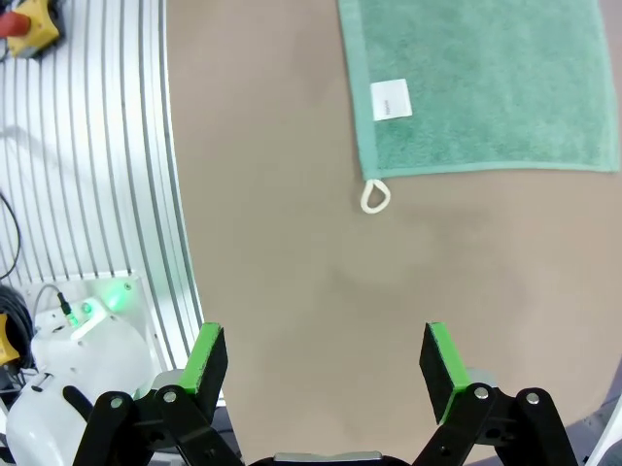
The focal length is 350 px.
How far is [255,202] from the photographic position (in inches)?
11.87

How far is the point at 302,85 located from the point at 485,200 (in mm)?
200

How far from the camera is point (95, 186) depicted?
41.7 cm

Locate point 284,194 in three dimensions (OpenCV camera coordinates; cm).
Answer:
(-2.5, -3.8, 30.1)

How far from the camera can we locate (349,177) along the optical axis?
0.300 meters

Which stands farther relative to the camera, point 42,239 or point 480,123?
point 42,239

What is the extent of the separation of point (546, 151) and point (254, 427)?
442 millimetres

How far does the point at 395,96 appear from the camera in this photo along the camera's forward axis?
28.2 centimetres

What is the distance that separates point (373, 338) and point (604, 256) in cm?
31.9

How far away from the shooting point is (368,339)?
34.0cm

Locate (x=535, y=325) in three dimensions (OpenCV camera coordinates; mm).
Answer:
(264, 104, 352)

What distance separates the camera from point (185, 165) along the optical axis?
0.952 ft

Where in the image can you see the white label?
[391, 100]

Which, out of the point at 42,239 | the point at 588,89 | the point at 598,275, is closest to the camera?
the point at 588,89

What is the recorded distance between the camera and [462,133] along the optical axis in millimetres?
293

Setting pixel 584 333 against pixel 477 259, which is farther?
pixel 584 333

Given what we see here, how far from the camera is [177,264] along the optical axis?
17.69 inches

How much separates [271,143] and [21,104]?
1.434ft
